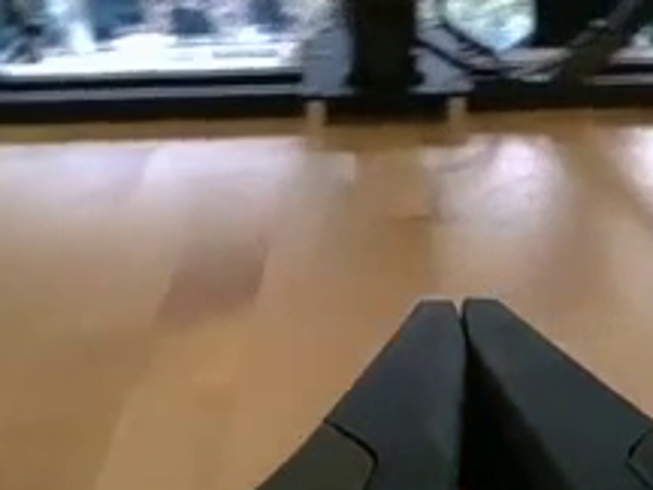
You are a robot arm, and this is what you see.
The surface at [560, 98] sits 752mm from the camera.
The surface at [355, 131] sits 727mm from the camera.
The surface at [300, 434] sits 401mm from the camera.
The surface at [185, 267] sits 537mm from the camera.
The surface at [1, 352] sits 468mm from the camera.
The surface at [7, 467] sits 391mm from the camera.
